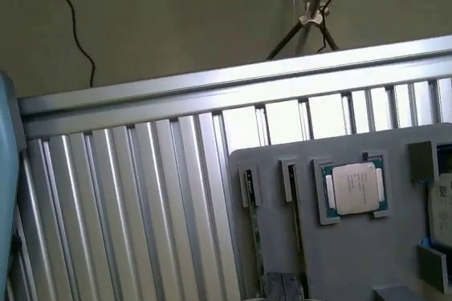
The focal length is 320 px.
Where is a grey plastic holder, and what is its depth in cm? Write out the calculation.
Location: (350, 254)
Endpoints: (234, 237), (426, 213)
Span in the image = √((426 - 234)² + (237 - 213)²) = 193 px
Real span ≈ 17.8 cm
Depth = focal length × real span / span in the image = 320 × 17.8 / 193 = 29.5 cm
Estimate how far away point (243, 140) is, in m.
0.290
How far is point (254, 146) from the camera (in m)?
0.291
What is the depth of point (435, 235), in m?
0.275
